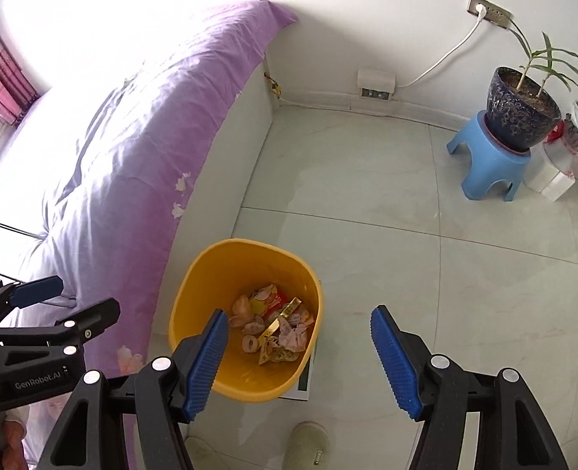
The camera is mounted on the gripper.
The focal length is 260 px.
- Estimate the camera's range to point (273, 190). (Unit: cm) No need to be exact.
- I'd say 86 cm.
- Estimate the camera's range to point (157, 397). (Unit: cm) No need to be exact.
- I'd say 6 cm.
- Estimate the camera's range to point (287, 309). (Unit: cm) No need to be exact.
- I'd say 52 cm.
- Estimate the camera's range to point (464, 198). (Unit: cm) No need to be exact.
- I'd say 76 cm.
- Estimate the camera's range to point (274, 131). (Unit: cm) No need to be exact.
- I'd say 98 cm.
